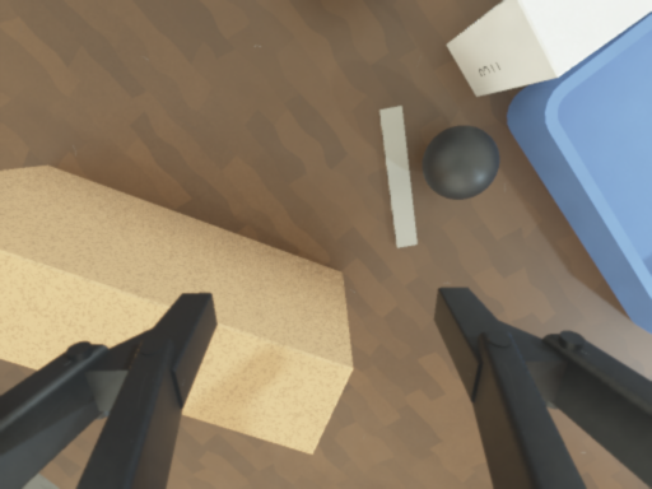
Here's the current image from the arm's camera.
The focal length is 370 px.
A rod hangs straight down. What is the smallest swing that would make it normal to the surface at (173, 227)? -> 90 deg.
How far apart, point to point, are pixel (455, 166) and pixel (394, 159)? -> 4.6 cm.
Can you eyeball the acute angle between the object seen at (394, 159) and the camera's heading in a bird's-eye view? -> 11 deg.
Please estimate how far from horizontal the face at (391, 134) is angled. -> 0 deg.
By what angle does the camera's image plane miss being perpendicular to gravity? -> 17 deg.
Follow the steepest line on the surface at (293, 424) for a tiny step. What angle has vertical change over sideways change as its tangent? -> 0 deg.
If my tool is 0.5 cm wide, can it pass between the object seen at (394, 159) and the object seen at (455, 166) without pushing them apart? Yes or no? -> Yes.
